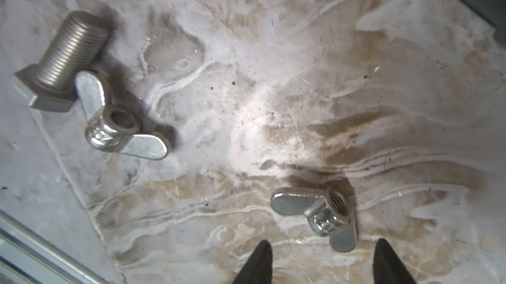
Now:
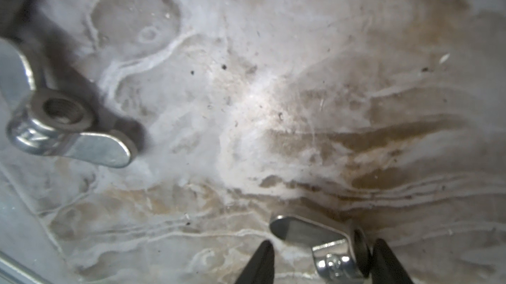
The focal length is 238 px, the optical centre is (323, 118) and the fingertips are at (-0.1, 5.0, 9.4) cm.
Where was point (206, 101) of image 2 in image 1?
[221, 108]
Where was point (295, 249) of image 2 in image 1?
[288, 219]
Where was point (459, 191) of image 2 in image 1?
[400, 161]
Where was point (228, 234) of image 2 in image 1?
[237, 211]
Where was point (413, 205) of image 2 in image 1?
[371, 175]
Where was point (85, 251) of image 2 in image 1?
[122, 238]
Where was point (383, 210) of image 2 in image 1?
[350, 180]
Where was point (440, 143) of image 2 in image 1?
[382, 126]
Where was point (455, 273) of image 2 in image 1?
[409, 228]
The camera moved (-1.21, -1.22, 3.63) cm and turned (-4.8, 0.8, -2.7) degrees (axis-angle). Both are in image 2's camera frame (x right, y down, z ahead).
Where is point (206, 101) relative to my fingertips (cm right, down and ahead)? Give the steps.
In image 1: (221, 108)
Lens distortion: small
Without the rotation = (221, 108) rotated by (4.8, -0.8, 2.7) degrees = (217, 83)
Disparity in y = 83 − 101 = -18 px
Pixels from centre = 83 − 118 = -35 px
Depth = (focal length × move down − pixels from centre × move ahead) ÷ disparity = (238 × (-1.22) − (-35) × 3.63) ÷ (-18) = (-290.36 − (-127.05)) ÷ (-18) = -163.31 ÷ (-18) = 9.1 cm
Right of the camera = (x − centre x) × depth ÷ focal length = (206 − 323) × 9.1 ÷ 238 = -4.5 cm
Down from the camera = (y − centre y) × depth ÷ focal length = (101 − 118) × 9.1 ÷ 238 = -0.6 cm
Offset = (right, down, depth) − fingertips = (-4.5, -0.6, 9.1) − (-0.1, 5.0, 9.4) = (-4.4, -5.6, -0.3) cm
Is that point where the fingertips would close? no
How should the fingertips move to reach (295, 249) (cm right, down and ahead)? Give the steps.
In image 1: (288, 219)
Lens distortion: small
Without the rotation = (288, 219) rotated by (4.8, -0.8, 2.7) degrees = (282, 195)
Disparity in y = 195 − 249 = -54 px
Pixels from centre = 195 − 118 = 77 px
Depth = (focal length × move down − pixels from centre × move ahead) ÷ disparity = (238 × (-1.22) − 77 × 3.63) ÷ (-54) = (-290.36 − 279.51) ÷ (-54) = -569.87 ÷ (-54) = 10.6 cm
Right of the camera ≈ -1.3 cm
Down from the camera ≈ 5.5 cm
Offset = (right, down, depth) − fingertips = (-1.3, 5.5, 10.6) − (-0.1, 5.0, 9.4) = (-1.2, 0.5, 1.2) cm
Is that point where the fingertips would close? maybe
